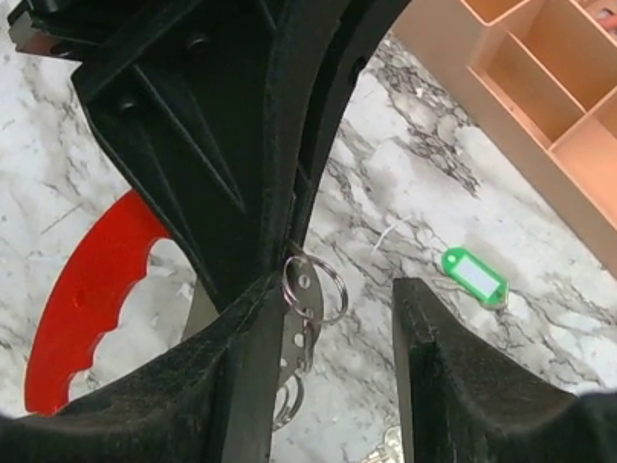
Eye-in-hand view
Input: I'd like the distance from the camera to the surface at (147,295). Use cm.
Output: It's 39.9 centimetres away.
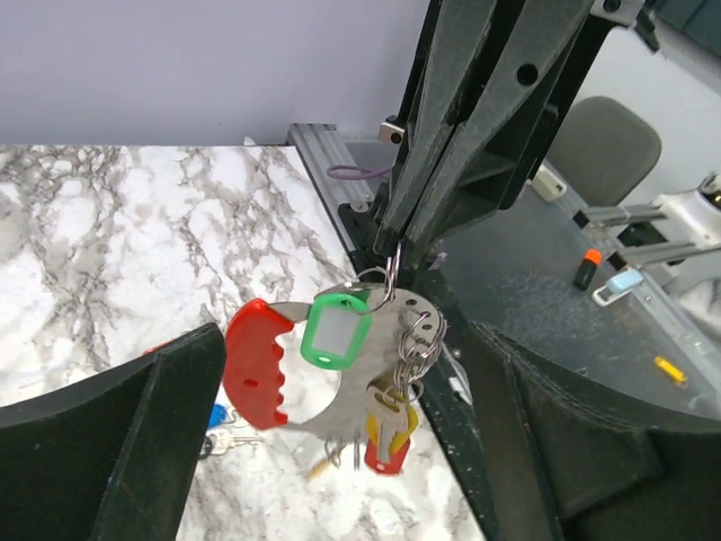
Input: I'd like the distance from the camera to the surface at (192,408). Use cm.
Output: It's 11.9 centimetres away.
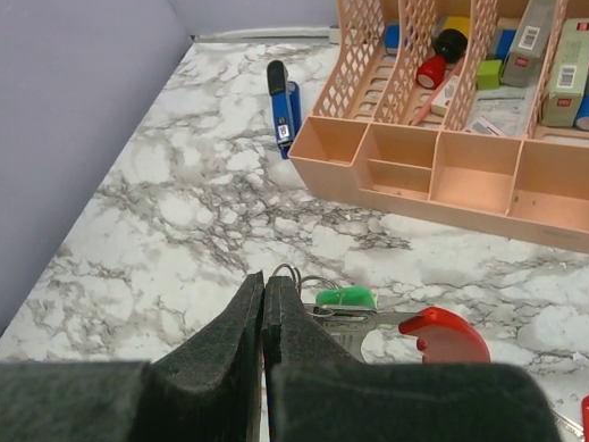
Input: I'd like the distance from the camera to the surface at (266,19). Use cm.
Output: It's 81.8 centimetres away.
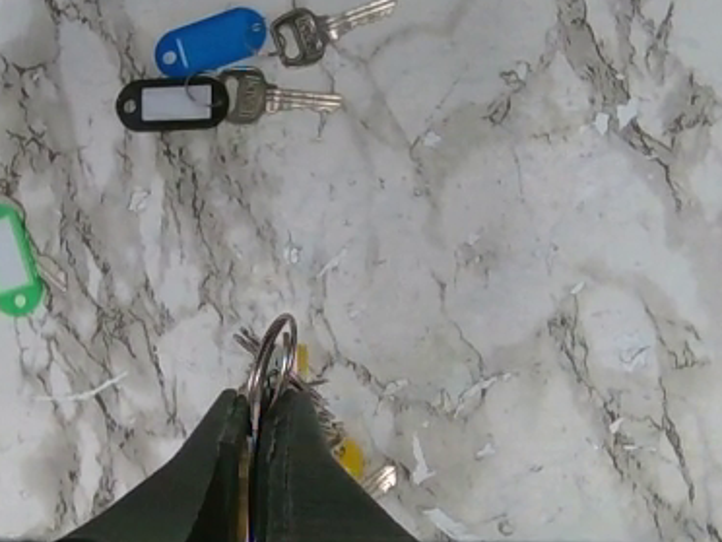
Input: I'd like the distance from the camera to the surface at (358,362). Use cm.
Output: It's 30.3 centimetres away.
